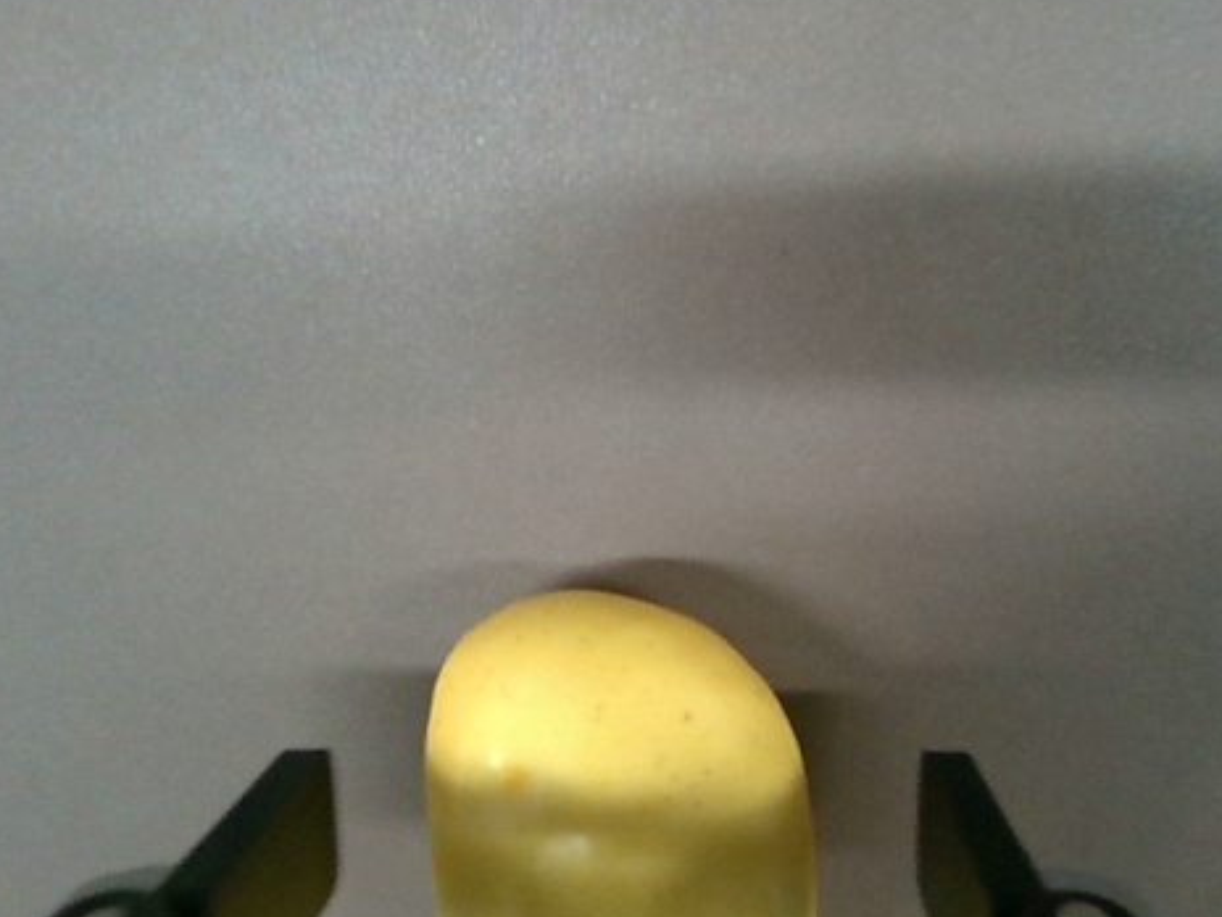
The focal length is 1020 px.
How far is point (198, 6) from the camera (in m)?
0.153
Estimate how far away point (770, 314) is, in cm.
15.3
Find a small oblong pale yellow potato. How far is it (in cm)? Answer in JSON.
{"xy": [617, 786], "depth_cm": 13.6}
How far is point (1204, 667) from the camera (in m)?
0.156
